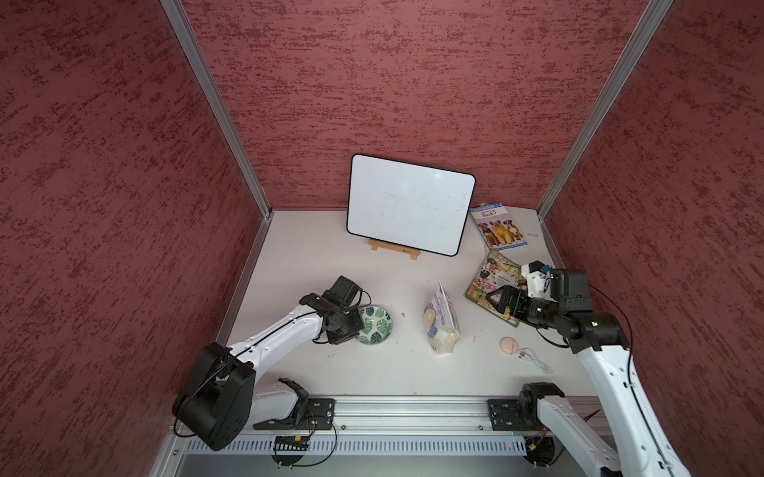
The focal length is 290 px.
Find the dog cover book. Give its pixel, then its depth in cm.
(500, 232), 113.1 cm
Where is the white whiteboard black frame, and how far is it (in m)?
(421, 210), 0.975 m
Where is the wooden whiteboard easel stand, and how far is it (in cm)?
(414, 254), 105.1 cm
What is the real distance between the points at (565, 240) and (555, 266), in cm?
12.1
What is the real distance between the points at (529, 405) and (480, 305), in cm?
32.8
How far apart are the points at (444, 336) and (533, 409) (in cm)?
25.1
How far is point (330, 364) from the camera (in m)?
0.848
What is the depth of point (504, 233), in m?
1.128
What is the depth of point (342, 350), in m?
0.863
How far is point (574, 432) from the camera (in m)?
0.541
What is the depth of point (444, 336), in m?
0.783
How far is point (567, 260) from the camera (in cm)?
110.0
